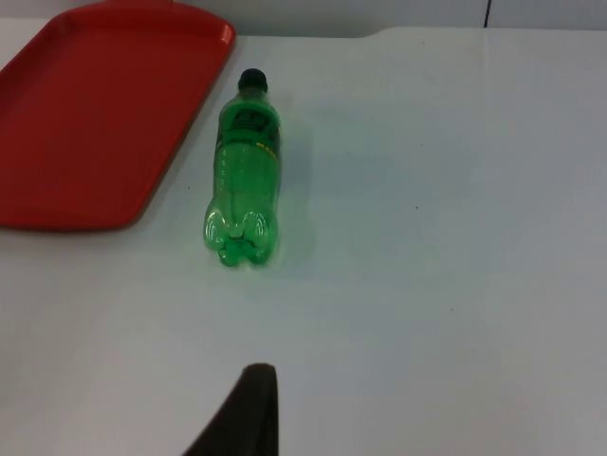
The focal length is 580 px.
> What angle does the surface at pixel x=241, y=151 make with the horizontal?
Approx. 9 deg
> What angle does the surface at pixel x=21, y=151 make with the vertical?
Approx. 90 deg
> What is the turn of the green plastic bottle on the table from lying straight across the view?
Approx. 89 deg
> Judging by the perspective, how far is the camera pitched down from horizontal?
Approx. 48 deg
